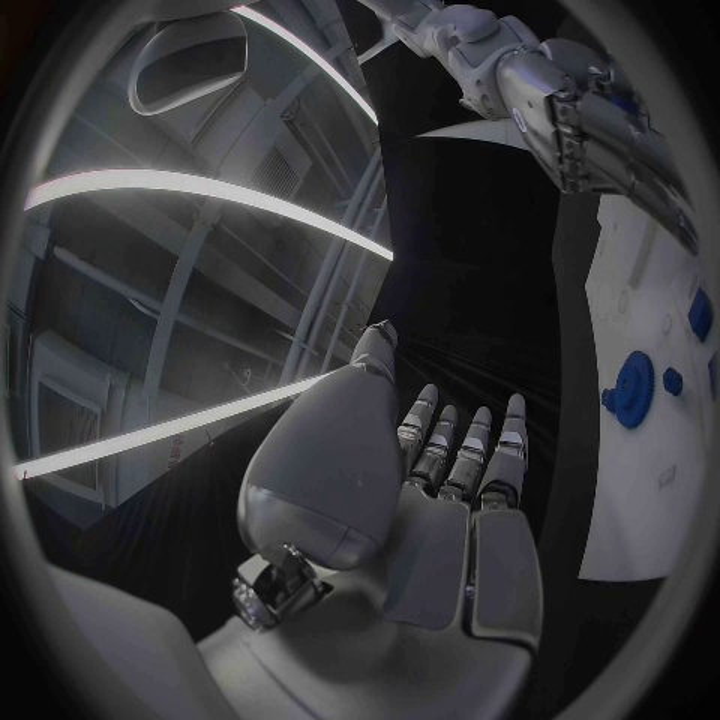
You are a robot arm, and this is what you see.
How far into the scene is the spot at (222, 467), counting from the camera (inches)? 26.7 inches.
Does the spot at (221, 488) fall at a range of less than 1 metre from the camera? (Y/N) Y.
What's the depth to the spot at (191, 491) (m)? 0.528 metres.
